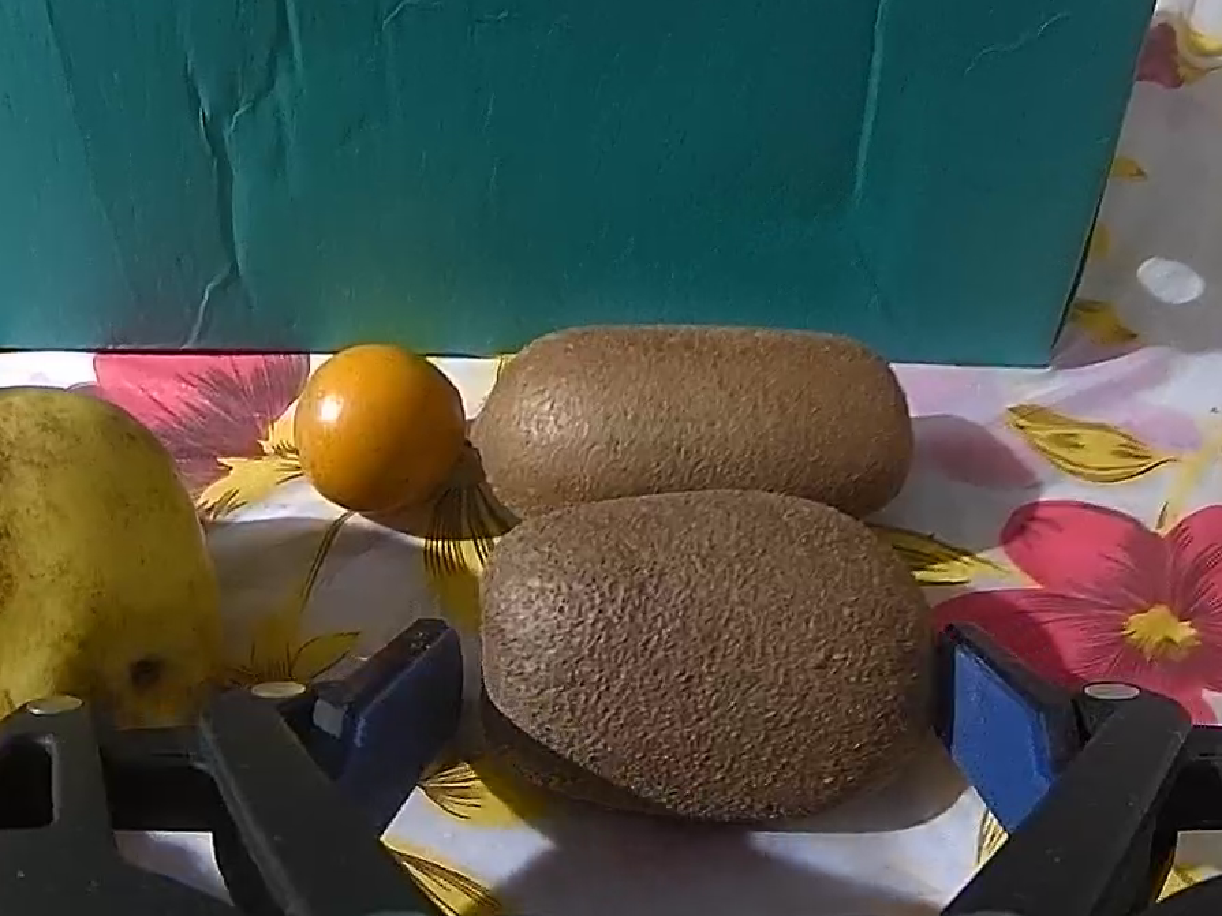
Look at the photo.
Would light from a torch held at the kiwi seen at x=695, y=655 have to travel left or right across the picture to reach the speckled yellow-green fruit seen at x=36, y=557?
Left
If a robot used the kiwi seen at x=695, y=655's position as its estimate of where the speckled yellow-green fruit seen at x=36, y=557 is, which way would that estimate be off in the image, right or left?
Right
